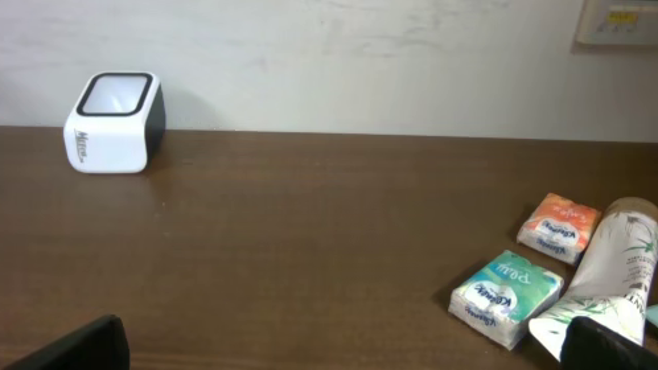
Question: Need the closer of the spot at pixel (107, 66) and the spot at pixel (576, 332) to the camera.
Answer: Should be the spot at pixel (576, 332).

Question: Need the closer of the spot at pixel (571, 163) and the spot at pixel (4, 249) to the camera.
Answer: Should be the spot at pixel (4, 249).

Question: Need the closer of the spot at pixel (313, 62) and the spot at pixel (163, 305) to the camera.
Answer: Should be the spot at pixel (163, 305).

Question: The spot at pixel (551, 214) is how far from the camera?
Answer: It's roughly 39.7 centimeters from the lens.

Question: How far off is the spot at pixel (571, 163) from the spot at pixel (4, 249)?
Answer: Close to 64.3 centimeters.

